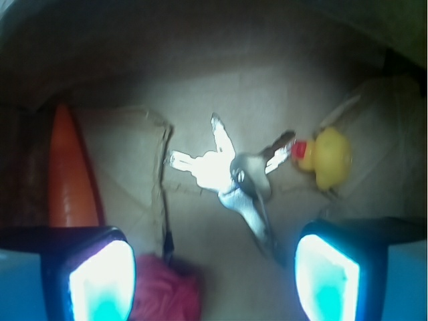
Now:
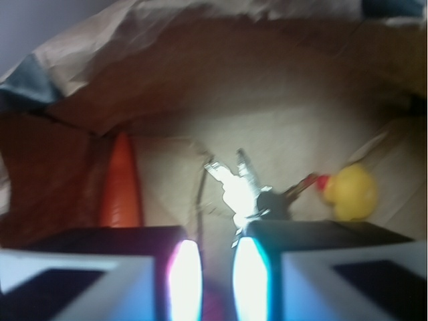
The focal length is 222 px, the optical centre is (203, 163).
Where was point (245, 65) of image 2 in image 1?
[205, 15]
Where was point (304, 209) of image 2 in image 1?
[275, 179]
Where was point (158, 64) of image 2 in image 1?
[93, 15]
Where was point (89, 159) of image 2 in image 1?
[25, 141]
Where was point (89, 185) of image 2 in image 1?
[30, 171]
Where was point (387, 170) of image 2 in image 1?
[357, 134]
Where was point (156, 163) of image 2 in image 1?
[108, 139]
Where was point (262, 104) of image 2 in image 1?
[226, 64]
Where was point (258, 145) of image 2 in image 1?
[223, 112]
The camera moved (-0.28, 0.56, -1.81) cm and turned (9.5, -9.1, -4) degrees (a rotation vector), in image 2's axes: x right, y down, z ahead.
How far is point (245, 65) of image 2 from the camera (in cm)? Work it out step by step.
Match in image 1: (205, 15)
Lens distortion: too large to triangulate
Estimated depth: about 14.2 cm
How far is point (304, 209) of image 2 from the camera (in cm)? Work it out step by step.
Match in image 1: (275, 179)
Lens distortion: small
With the camera's turn undone = (275, 179) rotated by (-9.5, 9.1, 4) degrees = (317, 226)
Parallax in y = 226 - 209 = 17 px
Pixels from centre = 226 - 163 = 63 px
Depth = (focal length * move down - pixels from centre * move ahead) / parallax = (222 * 0.56 - 63 * (-1.81)) / 17 = (124.32 - (-114.03)) / 17 = 238.35 / 17 = 14.0 cm
